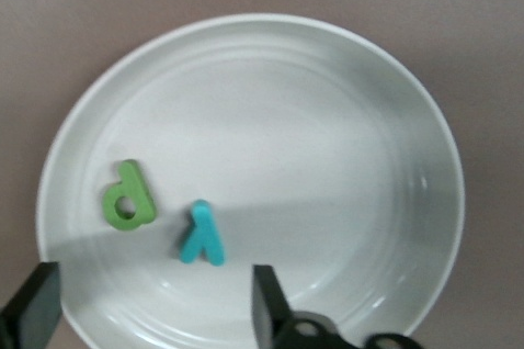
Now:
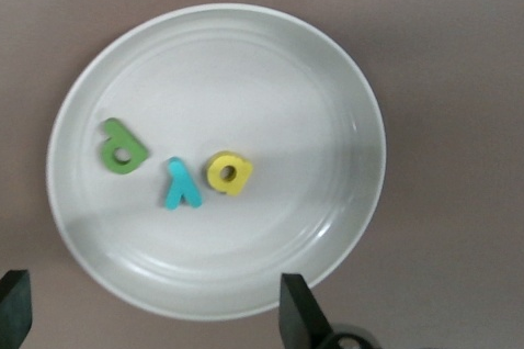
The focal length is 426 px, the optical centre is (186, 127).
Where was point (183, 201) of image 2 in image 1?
[203, 255]
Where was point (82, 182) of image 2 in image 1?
[81, 223]
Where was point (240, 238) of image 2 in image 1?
hidden
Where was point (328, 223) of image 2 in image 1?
[383, 292]
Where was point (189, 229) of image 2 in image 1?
[206, 288]
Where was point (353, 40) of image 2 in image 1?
[425, 69]
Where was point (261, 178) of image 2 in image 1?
[299, 232]
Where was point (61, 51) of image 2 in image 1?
[68, 62]
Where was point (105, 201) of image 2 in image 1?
[107, 247]
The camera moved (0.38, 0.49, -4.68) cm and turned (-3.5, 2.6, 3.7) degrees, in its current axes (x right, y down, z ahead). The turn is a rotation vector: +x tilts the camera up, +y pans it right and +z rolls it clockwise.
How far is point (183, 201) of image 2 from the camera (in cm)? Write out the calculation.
In image 1: (203, 255)
Lens distortion: small
Corrected for the turn = (203, 255) rotated by (3.5, -2.6, -3.7) degrees = (191, 226)
Parallax in y = 226 - 201 = 25 px
Pixels from centre = 226 - 127 = 99 px
Depth = (focal length · move down - pixels from centre · move ahead) / parallax = (426 · 0.49 - 99 · (-4.68)) / 25 = (208.74 - (-463.32)) / 25 = 672.06 / 25 = 26.9 cm
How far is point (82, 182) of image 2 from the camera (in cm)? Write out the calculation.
In image 1: (81, 223)
Lens distortion: small
Corrected for the turn = (81, 223) rotated by (3.5, -2.6, -3.7) degrees = (67, 204)
Parallax in y = 204 - 182 = 22 px
Pixels from centre = 204 - 127 = 77 px
Depth = (focal length · move down - pixels from centre · move ahead) / parallax = (426 · 0.49 - 77 · (-4.68)) / 22 = (208.74 - (-360.36)) / 22 = 569.1 / 22 = 25.9 cm
